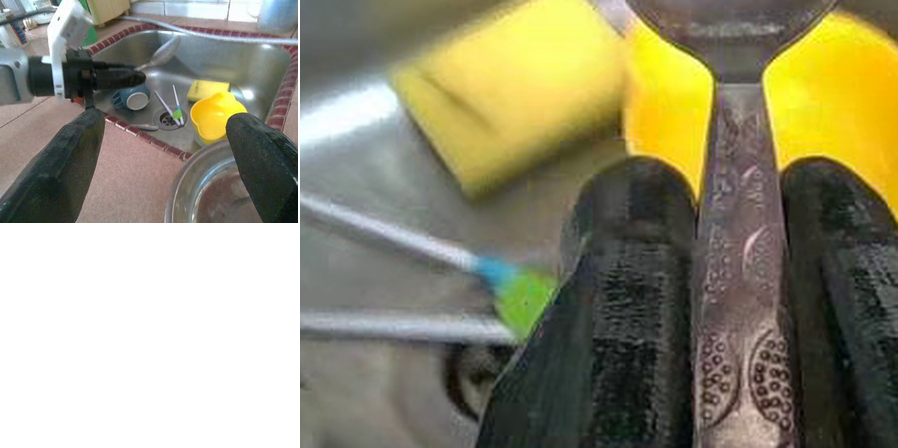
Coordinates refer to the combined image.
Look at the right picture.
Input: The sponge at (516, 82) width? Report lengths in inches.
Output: About 3.5 in across.
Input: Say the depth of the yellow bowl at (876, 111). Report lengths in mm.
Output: Depth: 288 mm.
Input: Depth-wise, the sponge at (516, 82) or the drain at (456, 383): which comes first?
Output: The drain is closer.
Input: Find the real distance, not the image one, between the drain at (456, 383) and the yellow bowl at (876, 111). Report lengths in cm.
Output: Around 17.7 cm.
